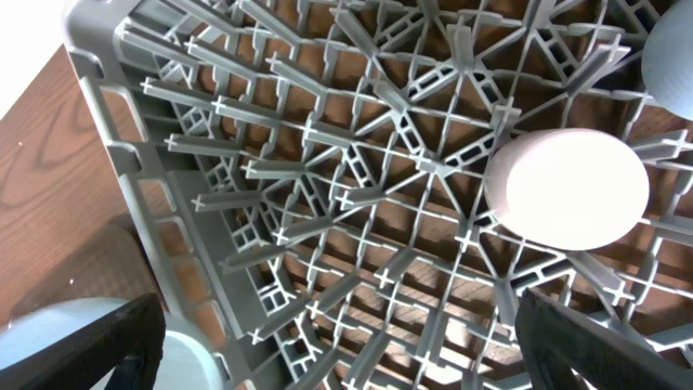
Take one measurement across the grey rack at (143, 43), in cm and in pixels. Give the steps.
True size ~ 39.1 cm
Edges: (125, 195), (683, 195)
Apparent size = 683 - 125 = 558 px
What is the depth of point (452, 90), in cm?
27.3
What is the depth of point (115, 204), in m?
0.427
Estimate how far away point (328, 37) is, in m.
0.298
